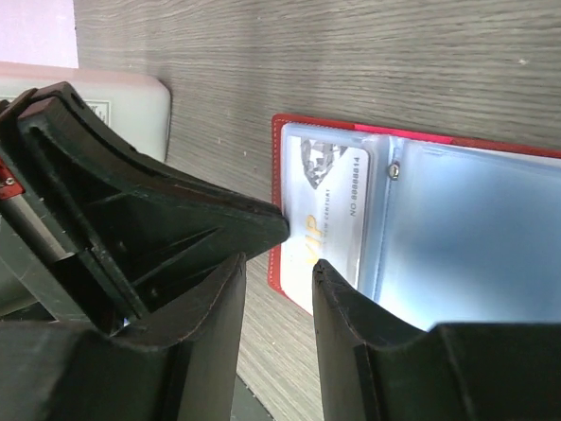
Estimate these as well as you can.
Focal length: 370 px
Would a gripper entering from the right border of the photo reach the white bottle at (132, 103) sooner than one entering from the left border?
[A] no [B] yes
[A] no

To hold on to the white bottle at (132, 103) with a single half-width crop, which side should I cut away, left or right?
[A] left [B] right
[B] right

